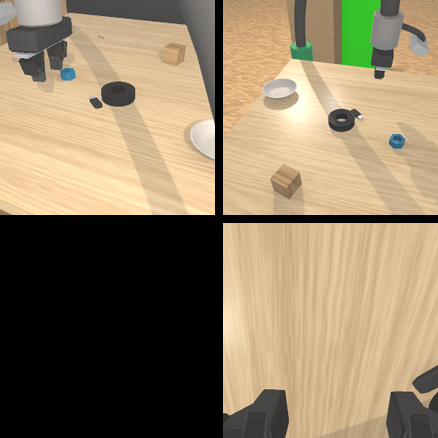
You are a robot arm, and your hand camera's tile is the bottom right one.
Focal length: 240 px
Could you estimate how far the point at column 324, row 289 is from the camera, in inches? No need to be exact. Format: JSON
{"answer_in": 7}
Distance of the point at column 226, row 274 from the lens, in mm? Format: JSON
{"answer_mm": 187}
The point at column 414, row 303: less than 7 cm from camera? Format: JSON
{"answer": false}
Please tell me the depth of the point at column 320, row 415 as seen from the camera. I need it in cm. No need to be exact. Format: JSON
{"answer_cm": 24}
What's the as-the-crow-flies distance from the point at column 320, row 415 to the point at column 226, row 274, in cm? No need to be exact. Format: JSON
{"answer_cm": 16}
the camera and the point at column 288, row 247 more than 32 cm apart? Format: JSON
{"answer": false}
